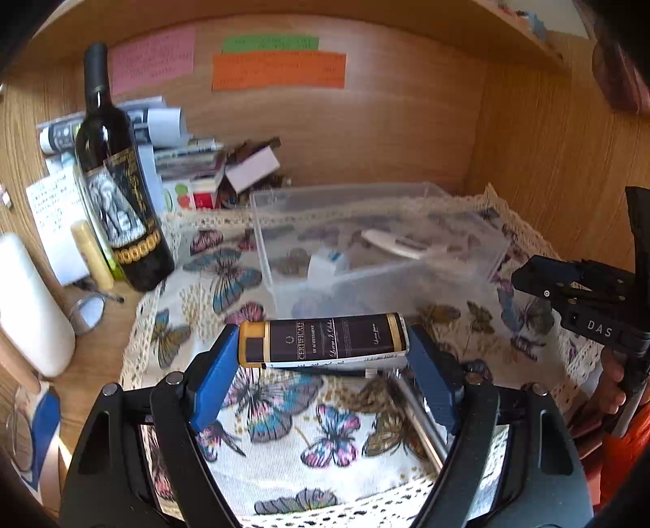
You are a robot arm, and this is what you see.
closer one? the spot at pixel 402,96 / the spot at pixel 243,380
the spot at pixel 243,380

Which would the camera see as farther away: the spot at pixel 199,399 or the spot at pixel 218,179?
the spot at pixel 218,179

What distance is there between the spot at pixel 402,96 and the spot at pixel 243,380?
475 mm

Please report how much more distance separates the camera from the spot at pixel 200,306 than from the spot at pixel 289,350.
124 mm

From this vantage point, how far off is the spot at pixel 282,421?
152 mm

How far is it from the spot at pixel 289,350 over to the spot at pixel 199,399?
48 mm

What is the Euclidean distance between the spot at pixel 218,179 and the spot at pixel 282,421?
284 mm

